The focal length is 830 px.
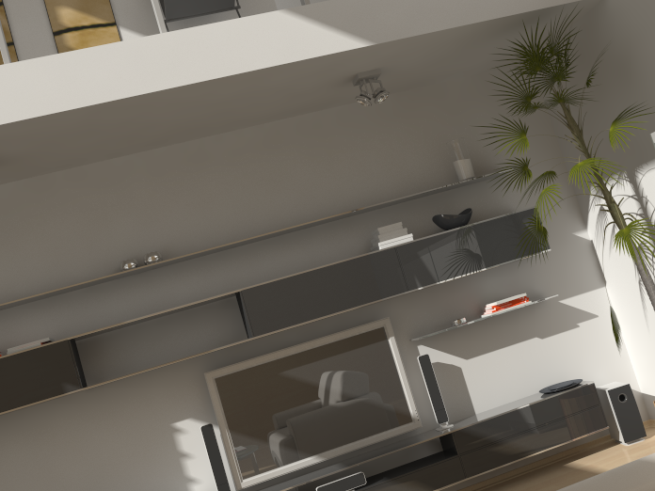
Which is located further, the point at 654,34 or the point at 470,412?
the point at 470,412

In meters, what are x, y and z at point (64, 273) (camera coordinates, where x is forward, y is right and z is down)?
(5.17, -1.61, 0.17)

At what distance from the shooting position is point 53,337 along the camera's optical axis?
16.7 ft

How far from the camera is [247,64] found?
443cm

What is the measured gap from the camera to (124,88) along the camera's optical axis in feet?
14.1

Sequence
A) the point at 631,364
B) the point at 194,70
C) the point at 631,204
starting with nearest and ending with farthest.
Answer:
the point at 194,70, the point at 631,204, the point at 631,364

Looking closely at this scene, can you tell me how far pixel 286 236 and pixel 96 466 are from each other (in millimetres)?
1809

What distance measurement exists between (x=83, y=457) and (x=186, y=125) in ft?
6.80

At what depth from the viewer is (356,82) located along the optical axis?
509 centimetres

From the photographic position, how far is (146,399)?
514 cm

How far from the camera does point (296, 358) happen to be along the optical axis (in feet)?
17.2

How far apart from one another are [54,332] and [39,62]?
5.57ft

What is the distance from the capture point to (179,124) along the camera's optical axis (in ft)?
16.4

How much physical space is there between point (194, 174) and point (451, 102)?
185 cm

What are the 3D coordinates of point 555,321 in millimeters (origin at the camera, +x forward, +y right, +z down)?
(5703, 1571, 521)

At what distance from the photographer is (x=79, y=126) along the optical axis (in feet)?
14.8

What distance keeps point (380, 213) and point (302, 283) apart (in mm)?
830

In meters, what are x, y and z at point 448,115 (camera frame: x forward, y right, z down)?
(5.79, 0.85, -0.91)

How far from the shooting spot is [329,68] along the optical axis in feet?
15.7

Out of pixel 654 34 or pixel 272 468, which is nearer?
pixel 654 34

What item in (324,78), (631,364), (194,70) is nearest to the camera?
(194,70)

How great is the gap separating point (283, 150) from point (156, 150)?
820 mm
